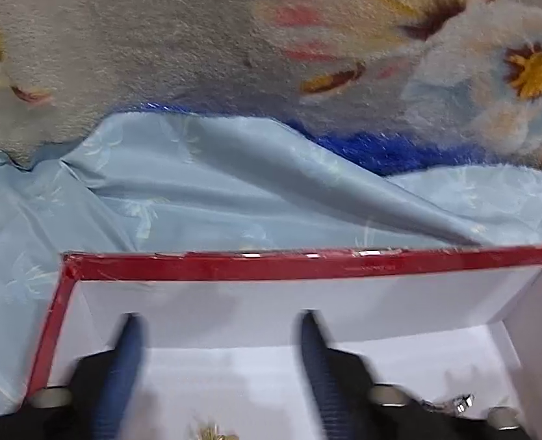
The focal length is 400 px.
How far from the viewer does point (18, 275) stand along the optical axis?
24.7cm

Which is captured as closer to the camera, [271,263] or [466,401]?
[271,263]

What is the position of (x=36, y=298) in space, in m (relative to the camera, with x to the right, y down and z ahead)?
(-0.163, 0.057, 0.243)

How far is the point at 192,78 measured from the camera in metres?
0.31

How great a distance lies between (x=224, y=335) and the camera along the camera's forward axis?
0.783ft

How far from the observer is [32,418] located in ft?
0.21

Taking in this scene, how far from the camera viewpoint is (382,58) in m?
0.30

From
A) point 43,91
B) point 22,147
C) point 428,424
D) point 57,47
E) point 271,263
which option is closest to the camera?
point 428,424

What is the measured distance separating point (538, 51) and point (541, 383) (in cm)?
27.2

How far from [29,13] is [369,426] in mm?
323

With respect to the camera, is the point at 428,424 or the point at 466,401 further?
the point at 466,401

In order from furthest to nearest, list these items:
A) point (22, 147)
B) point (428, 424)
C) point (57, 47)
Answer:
point (22, 147) > point (57, 47) > point (428, 424)

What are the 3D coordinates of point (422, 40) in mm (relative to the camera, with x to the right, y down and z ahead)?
(126, -141, 282)

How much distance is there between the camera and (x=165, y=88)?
1.029ft

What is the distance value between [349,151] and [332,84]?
67 mm

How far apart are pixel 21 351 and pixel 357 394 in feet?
0.76

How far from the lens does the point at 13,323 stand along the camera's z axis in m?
0.23

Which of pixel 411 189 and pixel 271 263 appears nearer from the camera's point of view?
pixel 271 263

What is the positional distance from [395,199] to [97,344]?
0.23m

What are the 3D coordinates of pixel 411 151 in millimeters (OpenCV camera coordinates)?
(135, -64, 360)

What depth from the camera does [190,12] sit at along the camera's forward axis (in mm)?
260

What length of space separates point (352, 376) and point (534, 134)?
40.2 cm

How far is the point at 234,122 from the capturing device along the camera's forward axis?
0.28 metres
